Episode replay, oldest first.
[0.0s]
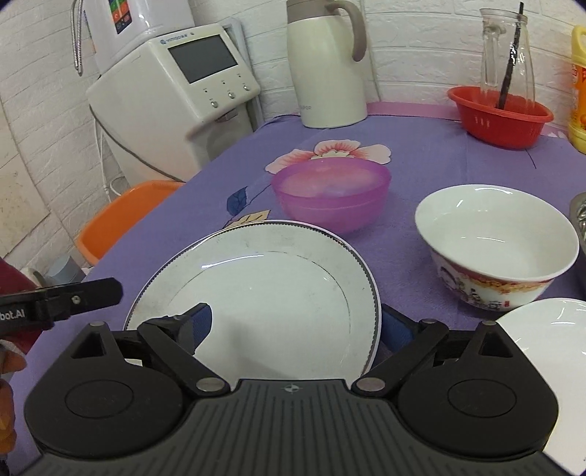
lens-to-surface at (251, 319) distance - 16.4 centimetres
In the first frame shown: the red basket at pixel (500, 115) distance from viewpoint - 25.9 centimetres
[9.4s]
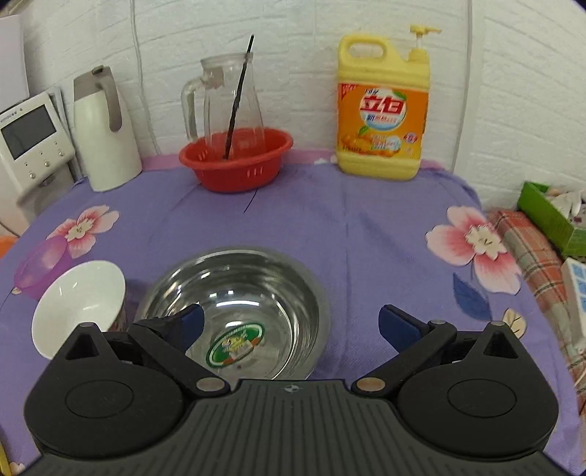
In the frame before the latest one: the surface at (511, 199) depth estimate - 15.1 centimetres
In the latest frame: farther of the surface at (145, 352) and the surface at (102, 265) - the surface at (102, 265)
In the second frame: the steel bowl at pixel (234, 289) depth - 22.3 centimetres
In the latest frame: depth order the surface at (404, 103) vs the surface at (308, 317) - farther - the surface at (404, 103)
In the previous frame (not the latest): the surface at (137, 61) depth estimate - 40.6 centimetres
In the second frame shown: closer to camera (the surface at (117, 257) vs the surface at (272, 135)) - the surface at (117, 257)
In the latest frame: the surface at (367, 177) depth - 43.6 centimetres
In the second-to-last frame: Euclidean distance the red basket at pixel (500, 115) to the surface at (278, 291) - 35.9 centimetres
